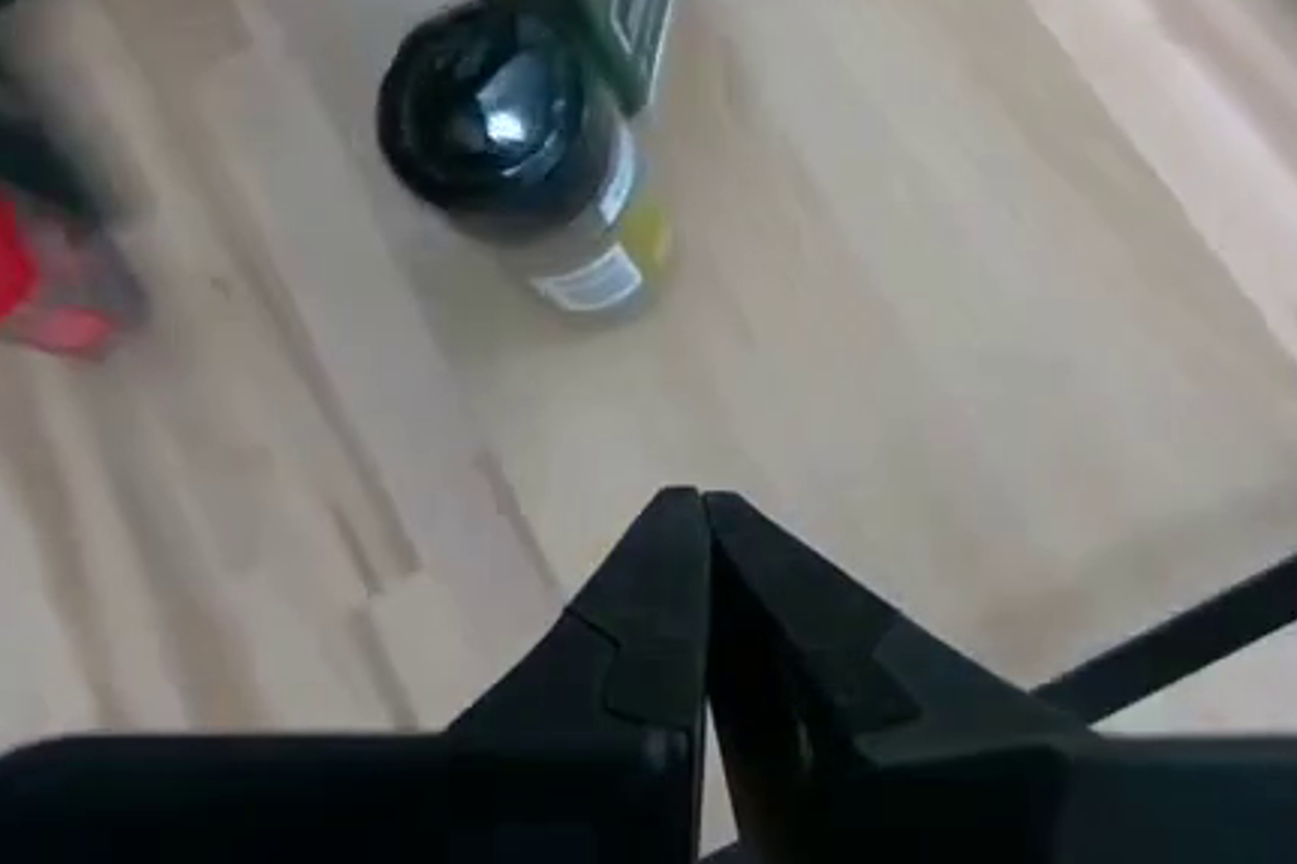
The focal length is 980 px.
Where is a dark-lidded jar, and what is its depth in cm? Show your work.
Pixel: (510, 146)
Edge pixels: (472, 237), (597, 83)
Size in pixels = √((597 - 472)² + (237 - 83)²) = 198 px
Physical size ≈ 3.9 cm
Depth = focal length × physical size / size in pixels = 980 × 3.9 / 198 = 19.3 cm
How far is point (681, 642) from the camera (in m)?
0.069
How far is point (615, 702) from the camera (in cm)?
6.1
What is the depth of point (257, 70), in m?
0.498
